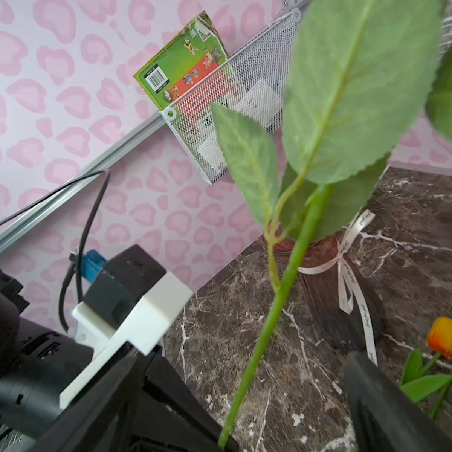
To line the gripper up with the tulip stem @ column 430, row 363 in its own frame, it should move 9 inches right and 8 inches down.
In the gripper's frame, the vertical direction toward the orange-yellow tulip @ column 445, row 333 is down.
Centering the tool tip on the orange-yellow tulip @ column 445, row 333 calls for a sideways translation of 10 inches right.
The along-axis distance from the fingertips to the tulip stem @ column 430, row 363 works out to 6 inches.
